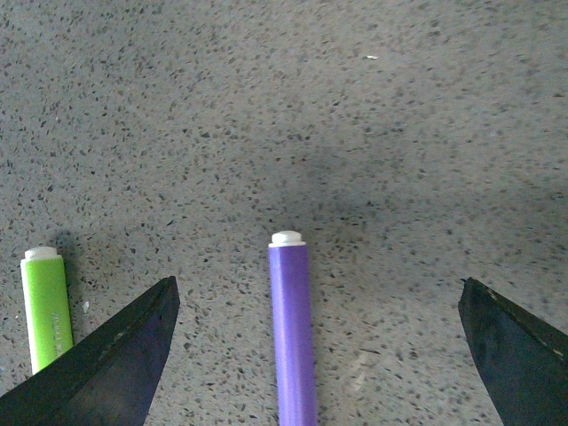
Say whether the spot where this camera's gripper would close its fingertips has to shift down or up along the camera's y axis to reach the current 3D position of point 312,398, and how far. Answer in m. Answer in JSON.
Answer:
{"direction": "down", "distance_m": 0.050}

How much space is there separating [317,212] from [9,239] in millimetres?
147

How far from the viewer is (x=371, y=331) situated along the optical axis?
14.4 cm

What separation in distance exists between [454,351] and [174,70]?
0.174 metres

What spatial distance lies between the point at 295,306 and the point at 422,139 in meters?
0.088

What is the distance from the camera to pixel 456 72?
0.496 feet

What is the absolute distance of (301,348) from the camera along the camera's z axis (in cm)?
14.0

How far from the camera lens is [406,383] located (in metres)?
0.141

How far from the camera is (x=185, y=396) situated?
150 millimetres

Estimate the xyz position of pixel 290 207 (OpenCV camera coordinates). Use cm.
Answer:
(0.3, -0.5, 15.4)

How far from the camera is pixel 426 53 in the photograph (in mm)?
154

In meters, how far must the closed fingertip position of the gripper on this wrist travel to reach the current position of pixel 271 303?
0.054

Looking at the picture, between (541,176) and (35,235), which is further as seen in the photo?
(35,235)

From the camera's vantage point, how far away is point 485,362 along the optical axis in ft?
0.291

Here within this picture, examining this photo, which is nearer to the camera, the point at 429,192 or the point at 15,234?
the point at 429,192

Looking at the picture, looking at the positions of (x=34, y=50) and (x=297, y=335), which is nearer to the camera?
(x=297, y=335)

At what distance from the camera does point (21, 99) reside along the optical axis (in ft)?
0.574

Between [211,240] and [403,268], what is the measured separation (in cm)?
8.2

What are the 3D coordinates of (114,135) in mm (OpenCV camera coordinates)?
(-80, -39, 166)

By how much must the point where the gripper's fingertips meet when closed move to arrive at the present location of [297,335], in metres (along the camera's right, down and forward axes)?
(-0.004, 0.025, 0.038)

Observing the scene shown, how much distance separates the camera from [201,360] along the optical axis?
0.495 ft

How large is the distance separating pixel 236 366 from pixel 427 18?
6.80 inches

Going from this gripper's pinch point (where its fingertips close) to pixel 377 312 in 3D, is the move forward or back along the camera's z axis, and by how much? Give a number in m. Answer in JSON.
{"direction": "forward", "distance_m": 0.043}

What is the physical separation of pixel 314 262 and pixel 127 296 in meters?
0.085

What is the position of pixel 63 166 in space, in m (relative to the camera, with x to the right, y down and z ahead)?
(-0.106, -0.025, 0.168)
